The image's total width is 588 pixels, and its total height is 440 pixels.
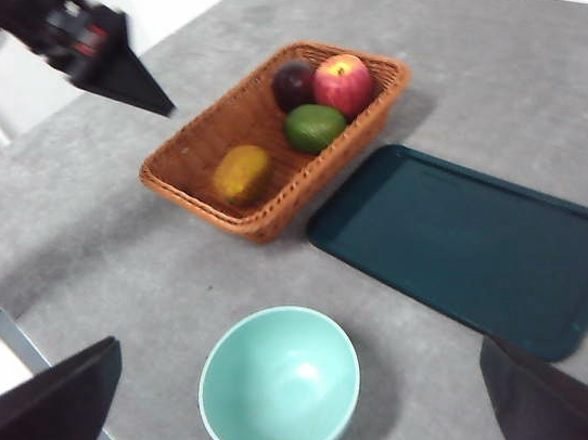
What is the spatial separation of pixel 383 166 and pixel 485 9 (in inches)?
13.65

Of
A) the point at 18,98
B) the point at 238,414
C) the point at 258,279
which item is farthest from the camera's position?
the point at 18,98

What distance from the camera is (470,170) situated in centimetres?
51.1

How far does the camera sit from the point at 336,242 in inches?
19.38

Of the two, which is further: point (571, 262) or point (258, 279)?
point (258, 279)

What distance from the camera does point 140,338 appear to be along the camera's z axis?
474 mm

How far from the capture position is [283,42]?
78.7 centimetres

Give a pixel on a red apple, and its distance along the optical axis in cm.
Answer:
(345, 83), 54.4 cm

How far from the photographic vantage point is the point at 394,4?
786 millimetres

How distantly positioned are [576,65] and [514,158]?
0.584 ft

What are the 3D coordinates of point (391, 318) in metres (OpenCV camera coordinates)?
(0.086, 0.087, 0.429)

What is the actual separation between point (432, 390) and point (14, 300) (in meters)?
0.450

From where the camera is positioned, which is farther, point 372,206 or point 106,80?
point 372,206

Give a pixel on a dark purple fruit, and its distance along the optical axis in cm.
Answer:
[292,83], 58.5 cm

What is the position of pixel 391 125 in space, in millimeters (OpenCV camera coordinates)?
(118, -115, 597)

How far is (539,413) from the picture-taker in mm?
95

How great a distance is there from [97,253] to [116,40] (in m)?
0.256

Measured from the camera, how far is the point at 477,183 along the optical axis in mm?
501

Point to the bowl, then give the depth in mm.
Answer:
[279, 385], 412 mm

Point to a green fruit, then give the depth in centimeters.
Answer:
[314,127], 53.6 centimeters

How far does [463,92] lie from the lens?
607mm

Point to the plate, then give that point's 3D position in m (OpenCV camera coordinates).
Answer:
(471, 245), at (0.165, 0.024, 0.453)
